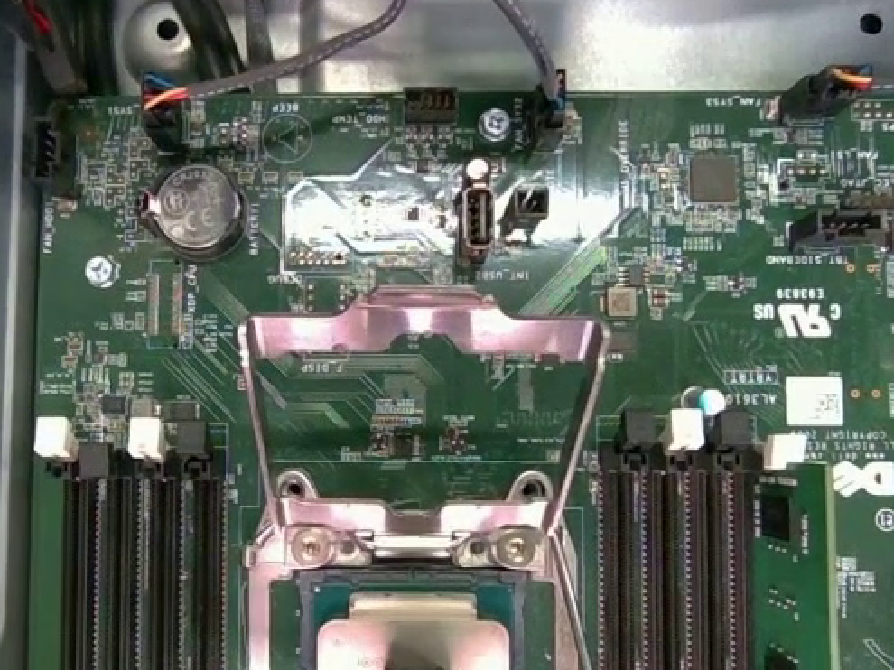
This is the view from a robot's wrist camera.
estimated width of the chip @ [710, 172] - 0.011 meters.
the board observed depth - 0.170 meters.
